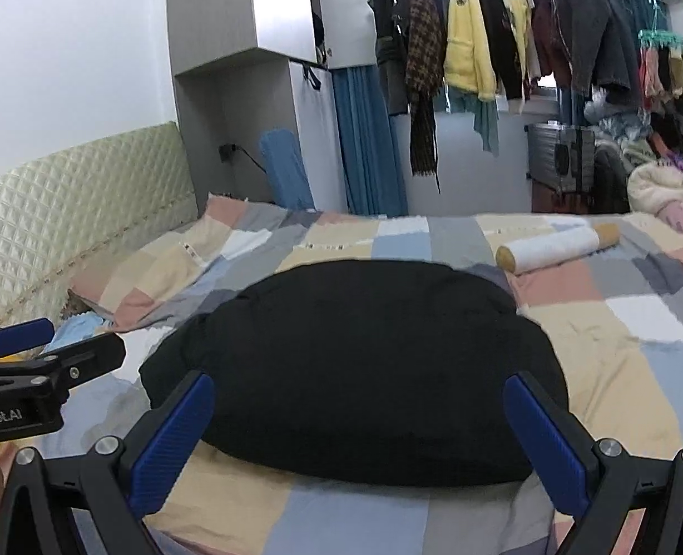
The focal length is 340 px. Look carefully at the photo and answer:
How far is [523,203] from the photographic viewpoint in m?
2.50

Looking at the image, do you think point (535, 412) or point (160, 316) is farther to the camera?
point (160, 316)

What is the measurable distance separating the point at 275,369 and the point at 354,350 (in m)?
0.09

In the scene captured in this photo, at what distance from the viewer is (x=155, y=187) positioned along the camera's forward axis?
4.176ft

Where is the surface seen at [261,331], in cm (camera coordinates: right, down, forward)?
(-9.6, 6.4, 39.9)

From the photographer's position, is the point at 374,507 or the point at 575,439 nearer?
the point at 575,439

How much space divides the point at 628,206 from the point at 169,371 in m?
2.35

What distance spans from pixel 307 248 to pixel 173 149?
0.90 m

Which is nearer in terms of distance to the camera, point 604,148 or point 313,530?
point 313,530

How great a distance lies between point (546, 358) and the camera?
31.4cm

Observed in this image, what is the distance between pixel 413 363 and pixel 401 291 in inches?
5.35

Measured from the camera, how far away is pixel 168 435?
7.4 cm

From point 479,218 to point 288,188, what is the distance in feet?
2.91

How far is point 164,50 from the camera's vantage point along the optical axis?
1264 millimetres

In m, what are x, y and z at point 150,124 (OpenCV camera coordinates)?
(-0.882, -0.698, 1.289)

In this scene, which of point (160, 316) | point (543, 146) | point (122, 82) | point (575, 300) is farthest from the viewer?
point (543, 146)

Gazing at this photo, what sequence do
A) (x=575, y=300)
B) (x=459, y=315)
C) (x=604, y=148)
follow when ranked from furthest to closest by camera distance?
(x=604, y=148), (x=575, y=300), (x=459, y=315)

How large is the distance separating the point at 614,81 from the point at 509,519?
1.85m

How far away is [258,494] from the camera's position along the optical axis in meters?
0.33

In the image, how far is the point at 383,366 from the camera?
12.93 inches

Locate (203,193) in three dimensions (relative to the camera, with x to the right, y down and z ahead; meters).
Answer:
(-0.731, -0.441, 1.684)

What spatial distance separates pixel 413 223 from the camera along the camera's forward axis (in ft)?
3.73

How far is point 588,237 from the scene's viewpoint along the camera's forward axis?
71.4cm
